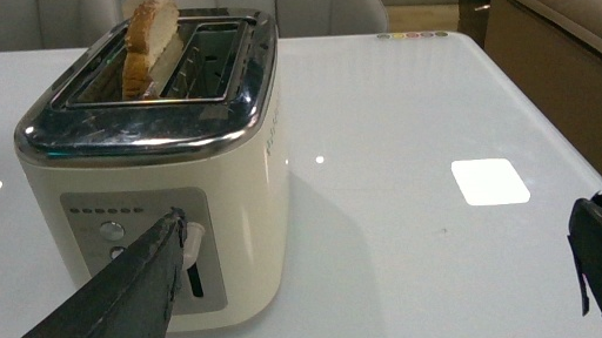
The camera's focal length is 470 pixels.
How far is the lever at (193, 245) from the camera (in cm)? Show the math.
Actual size ≈ 2.6 cm
Endpoints: (189, 269), (197, 223)
Apparent size = sqrt((197 - 189)^2 + (269 - 223)^2) = 47 px
Depth = focal length * actual size / apparent size = 470 * 2.6 / 47 = 26.0 cm
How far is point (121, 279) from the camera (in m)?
0.08
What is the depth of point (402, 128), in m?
0.61
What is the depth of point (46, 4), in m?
1.03
